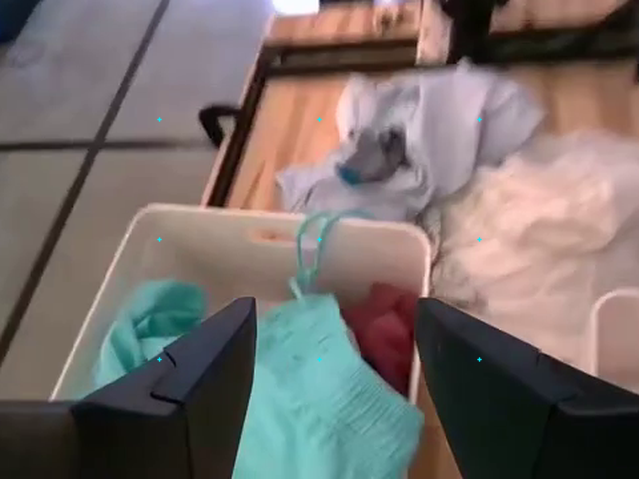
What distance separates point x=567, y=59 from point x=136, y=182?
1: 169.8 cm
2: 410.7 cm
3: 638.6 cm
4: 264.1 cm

1

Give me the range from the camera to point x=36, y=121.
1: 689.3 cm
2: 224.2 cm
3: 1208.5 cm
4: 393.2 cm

2

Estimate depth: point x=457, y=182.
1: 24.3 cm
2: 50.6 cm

2

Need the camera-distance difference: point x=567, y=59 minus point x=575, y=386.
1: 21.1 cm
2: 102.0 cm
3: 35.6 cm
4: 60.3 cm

4

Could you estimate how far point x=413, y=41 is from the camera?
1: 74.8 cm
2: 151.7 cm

1

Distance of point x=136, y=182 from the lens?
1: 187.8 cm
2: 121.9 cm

1

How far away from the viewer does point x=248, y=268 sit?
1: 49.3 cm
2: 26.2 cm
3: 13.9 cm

1

